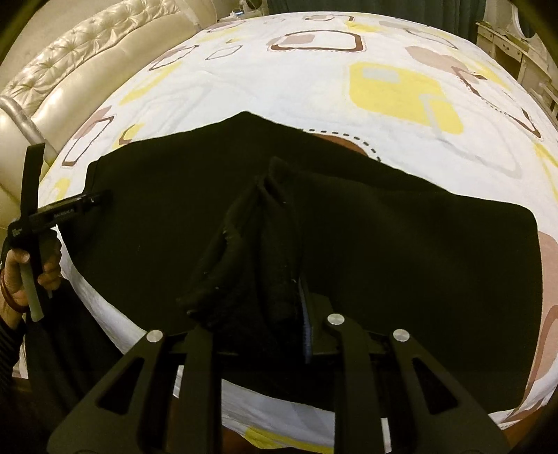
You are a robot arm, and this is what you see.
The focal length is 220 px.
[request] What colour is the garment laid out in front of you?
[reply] The garment is black.
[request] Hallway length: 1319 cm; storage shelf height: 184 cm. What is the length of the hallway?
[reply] 1319 cm
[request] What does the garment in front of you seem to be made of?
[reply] It seems to be made of soft fabric.
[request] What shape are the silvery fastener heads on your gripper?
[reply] Round.
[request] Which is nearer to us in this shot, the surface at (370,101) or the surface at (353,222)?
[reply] The surface at (353,222).
